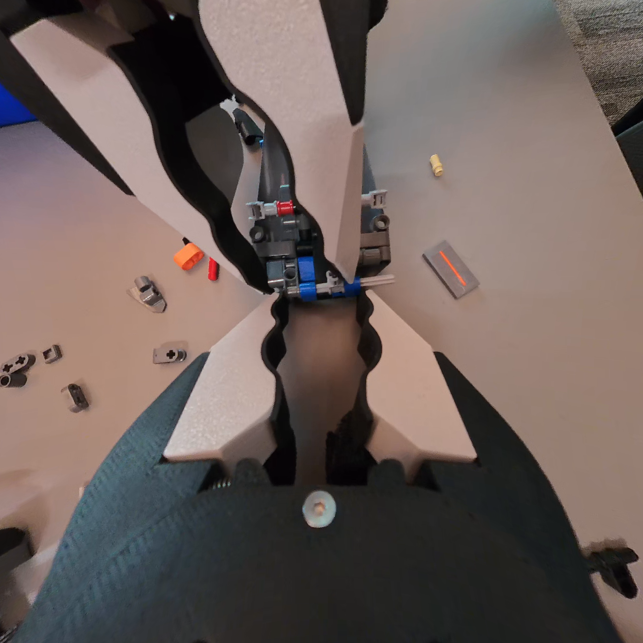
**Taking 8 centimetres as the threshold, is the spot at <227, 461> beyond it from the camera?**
No.

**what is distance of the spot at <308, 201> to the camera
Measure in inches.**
Depth: 3.4 inches.

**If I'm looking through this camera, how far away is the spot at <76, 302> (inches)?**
Somewhere near 6.2 inches.

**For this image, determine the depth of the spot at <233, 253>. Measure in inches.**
The depth is 4.3 inches.

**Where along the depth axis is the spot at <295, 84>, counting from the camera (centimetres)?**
Maybe 6.3 centimetres.

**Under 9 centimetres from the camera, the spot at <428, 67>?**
No.

